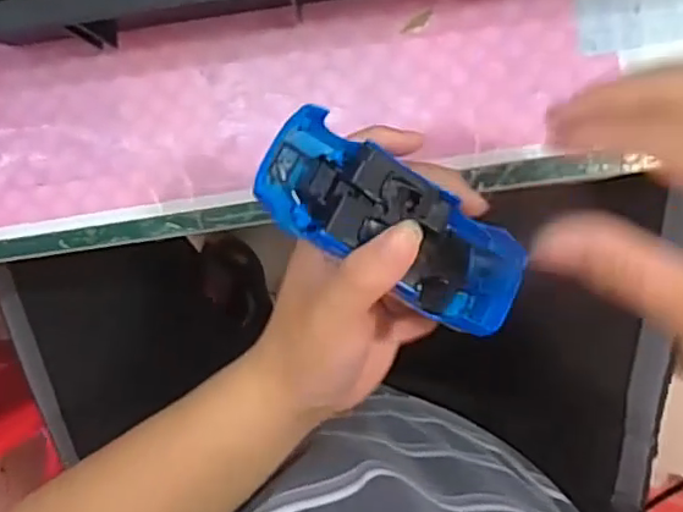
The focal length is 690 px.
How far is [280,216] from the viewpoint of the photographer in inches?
12.29

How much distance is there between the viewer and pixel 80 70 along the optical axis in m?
0.458

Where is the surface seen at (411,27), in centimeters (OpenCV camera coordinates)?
(4.2, -14.3, 44.5)

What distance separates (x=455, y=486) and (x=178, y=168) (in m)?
0.255

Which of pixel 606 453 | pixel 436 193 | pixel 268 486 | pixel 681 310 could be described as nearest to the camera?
pixel 681 310

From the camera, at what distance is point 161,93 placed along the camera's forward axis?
45.3cm

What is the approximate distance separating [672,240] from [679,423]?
105.1 centimetres

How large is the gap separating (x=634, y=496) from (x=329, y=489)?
299 millimetres

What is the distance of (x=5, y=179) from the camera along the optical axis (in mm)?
458

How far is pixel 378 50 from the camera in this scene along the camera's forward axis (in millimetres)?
446

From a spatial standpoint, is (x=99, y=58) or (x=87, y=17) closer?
(x=87, y=17)

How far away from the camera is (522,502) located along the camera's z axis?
0.381 meters

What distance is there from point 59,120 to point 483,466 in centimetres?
34.9

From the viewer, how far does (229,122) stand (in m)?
0.449

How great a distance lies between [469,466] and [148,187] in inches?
10.36

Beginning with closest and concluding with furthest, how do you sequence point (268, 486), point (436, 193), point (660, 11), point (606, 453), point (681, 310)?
point (681, 310) < point (436, 193) < point (268, 486) < point (660, 11) < point (606, 453)

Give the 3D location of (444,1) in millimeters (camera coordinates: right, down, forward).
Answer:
(62, -157, 442)

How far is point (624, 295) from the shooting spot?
0.270 meters

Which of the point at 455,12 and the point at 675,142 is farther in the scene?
the point at 455,12

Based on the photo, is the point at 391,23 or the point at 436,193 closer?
the point at 436,193

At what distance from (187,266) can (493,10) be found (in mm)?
343

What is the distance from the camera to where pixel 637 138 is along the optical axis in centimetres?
27.4

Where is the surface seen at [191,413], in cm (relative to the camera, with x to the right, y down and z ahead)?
(-8.2, 8.6, 37.1)
